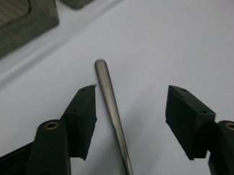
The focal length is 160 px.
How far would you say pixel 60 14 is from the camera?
0.730ft

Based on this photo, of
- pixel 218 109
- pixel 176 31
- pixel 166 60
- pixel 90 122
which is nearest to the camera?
pixel 90 122

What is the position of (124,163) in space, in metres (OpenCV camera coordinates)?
(0.006, 0.063, 0.131)

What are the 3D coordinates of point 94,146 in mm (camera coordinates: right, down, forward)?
(-19, 50, 136)

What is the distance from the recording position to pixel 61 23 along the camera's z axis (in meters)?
0.213

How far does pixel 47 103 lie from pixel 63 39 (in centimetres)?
8.8

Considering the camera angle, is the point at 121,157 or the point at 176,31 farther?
the point at 176,31

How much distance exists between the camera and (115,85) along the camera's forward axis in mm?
170

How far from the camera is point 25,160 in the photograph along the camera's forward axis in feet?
0.204

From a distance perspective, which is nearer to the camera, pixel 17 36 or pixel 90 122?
pixel 90 122

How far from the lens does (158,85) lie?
17.4 centimetres

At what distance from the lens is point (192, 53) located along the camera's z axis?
0.204m

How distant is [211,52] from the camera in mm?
208

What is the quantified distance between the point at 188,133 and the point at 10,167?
77mm

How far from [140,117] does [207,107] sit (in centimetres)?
8.4

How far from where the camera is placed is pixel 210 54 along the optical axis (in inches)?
8.11

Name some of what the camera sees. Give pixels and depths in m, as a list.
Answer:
- metal handle (110, 106): 0.155 m

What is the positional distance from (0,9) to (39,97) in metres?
0.150
